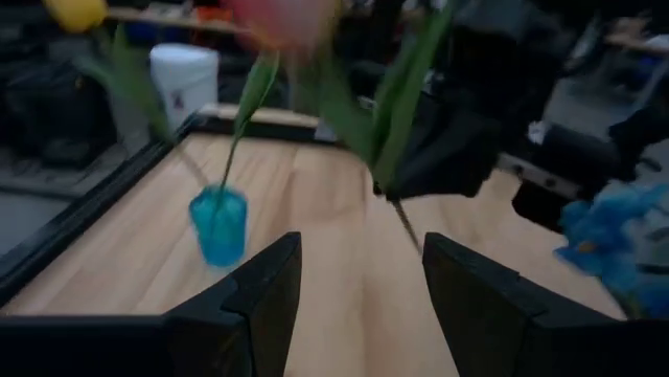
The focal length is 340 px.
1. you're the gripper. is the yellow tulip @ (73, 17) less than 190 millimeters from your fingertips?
nope
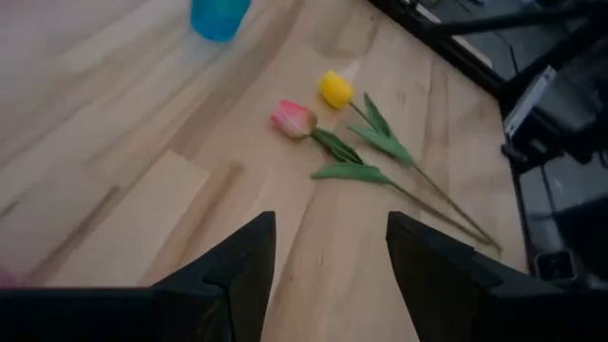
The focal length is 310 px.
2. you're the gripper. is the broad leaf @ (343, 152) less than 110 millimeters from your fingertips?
nope
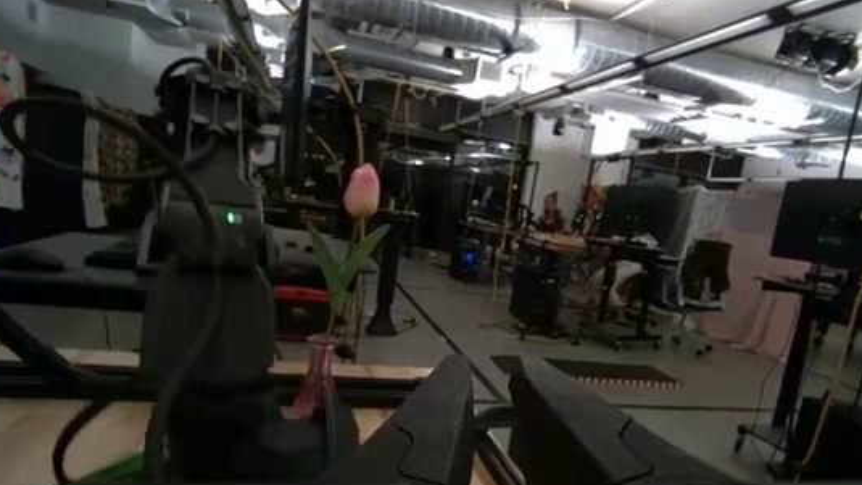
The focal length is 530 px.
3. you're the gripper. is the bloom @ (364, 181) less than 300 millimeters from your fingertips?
nope
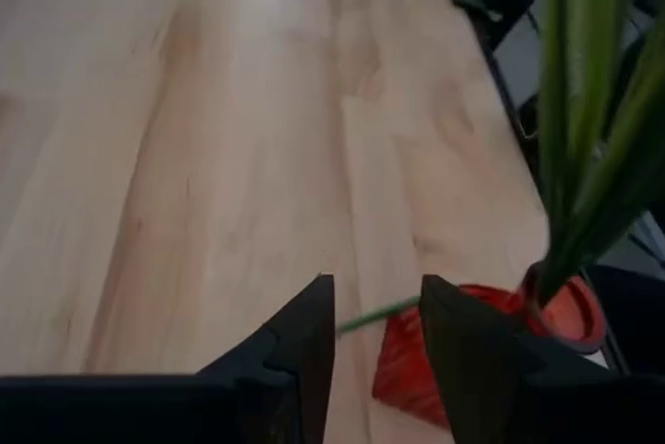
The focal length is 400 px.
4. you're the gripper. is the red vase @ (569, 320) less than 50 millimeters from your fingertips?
nope
